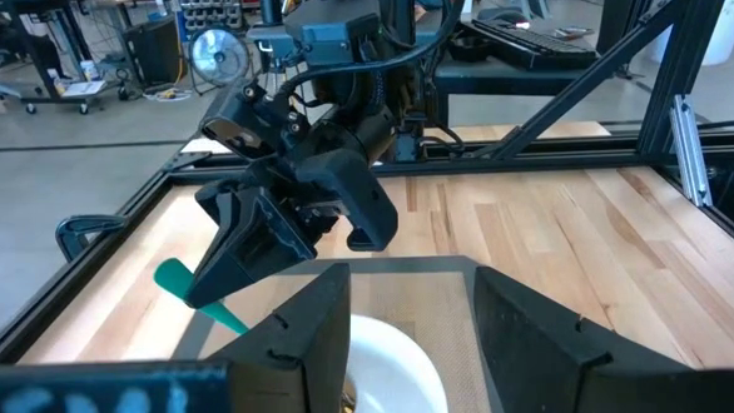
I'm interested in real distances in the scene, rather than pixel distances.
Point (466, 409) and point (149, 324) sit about 30.5 centimeters from each other.
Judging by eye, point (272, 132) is 26.1 centimeters from the camera.
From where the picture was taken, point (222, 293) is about 24.9 centimeters away.
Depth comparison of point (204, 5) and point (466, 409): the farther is point (204, 5).
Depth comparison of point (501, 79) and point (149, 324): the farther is point (501, 79).
